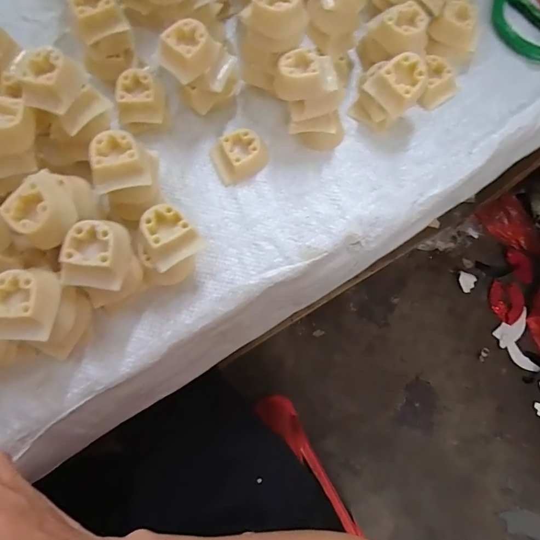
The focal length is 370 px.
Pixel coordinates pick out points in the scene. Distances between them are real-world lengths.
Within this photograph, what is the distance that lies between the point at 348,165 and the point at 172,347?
20.7 centimetres

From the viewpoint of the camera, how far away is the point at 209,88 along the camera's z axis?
1.003 feet

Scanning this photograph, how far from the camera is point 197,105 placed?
0.316 meters

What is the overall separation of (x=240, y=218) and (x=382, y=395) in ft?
2.627

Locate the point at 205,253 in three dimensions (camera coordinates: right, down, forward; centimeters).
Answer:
(-5.1, -1.3, 29.8)

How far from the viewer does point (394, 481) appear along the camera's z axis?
88.4 centimetres

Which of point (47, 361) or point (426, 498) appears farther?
point (426, 498)

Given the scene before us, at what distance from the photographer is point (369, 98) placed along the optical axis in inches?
12.31

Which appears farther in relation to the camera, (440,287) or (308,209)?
(440,287)

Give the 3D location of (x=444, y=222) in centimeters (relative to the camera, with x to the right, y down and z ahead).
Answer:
(44.0, -12.1, 94.3)

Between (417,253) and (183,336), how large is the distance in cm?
90.1

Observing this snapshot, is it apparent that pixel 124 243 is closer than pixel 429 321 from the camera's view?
Yes

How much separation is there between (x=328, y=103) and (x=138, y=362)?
243 millimetres

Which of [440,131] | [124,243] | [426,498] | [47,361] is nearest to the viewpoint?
[124,243]

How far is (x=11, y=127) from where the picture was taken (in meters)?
0.247

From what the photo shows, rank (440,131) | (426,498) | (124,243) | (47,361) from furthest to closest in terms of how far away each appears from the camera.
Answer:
1. (426,498)
2. (440,131)
3. (47,361)
4. (124,243)

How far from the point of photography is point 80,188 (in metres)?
0.257

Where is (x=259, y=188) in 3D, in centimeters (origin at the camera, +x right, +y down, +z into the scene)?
(-0.9, -6.8, 31.5)

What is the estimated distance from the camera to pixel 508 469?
89.7 cm

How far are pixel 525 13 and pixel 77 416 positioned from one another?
0.530m

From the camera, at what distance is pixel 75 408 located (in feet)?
0.885

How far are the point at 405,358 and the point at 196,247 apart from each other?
2.783 feet

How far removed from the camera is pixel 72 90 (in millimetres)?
260
